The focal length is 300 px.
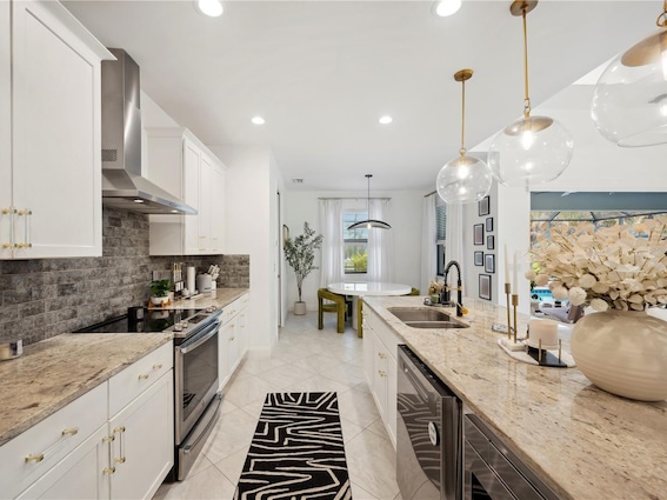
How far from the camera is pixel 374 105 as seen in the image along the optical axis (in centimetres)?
278

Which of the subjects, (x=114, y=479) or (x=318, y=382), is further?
(x=318, y=382)

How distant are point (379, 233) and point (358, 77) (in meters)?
4.68

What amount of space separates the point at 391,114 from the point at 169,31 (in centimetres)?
197

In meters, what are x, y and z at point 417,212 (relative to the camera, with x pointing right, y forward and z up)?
(1.88, 7.07, 0.86)

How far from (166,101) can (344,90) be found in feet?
5.15

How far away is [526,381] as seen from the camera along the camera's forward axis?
3.69ft

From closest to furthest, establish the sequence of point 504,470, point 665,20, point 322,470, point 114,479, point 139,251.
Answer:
point 504,470 → point 665,20 → point 114,479 → point 322,470 → point 139,251

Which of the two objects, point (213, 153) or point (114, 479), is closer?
point (114, 479)

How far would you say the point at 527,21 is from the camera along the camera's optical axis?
5.89ft

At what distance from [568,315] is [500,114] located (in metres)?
3.49

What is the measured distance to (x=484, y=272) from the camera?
15.5ft

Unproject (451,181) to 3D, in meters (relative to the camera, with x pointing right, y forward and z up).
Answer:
(0.86, 2.30, 0.50)

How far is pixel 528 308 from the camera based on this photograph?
4.19 meters

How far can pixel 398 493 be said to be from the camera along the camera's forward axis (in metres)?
1.77

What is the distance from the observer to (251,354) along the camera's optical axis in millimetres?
3841

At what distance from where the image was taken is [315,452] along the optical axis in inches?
82.6

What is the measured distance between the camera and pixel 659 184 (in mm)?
4492

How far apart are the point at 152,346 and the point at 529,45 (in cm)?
285

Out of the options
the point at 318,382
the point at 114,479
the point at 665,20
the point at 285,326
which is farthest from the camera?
the point at 285,326

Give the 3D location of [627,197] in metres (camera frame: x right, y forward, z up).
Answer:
(4.91, 5.41, 0.89)

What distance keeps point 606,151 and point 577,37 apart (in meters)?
3.34
